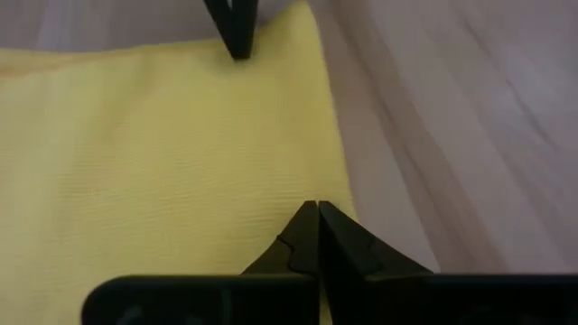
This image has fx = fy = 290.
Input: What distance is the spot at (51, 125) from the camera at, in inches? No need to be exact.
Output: about 6 inches
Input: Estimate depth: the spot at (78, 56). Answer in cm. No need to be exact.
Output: about 17 centimeters
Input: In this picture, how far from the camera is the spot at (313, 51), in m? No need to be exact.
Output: about 0.15 meters
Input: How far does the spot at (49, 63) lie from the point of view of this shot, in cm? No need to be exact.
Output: about 17 centimeters
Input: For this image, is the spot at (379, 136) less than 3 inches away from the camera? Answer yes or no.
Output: no
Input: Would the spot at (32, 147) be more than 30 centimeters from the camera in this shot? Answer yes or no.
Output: no
